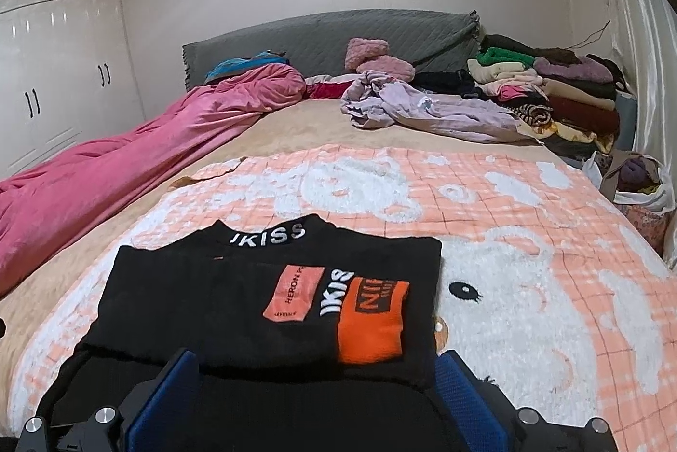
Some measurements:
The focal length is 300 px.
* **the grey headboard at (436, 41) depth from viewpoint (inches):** 54.0
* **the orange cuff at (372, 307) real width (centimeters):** 5.1
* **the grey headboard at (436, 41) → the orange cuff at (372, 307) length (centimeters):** 202.6
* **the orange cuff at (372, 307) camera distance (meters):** 0.240
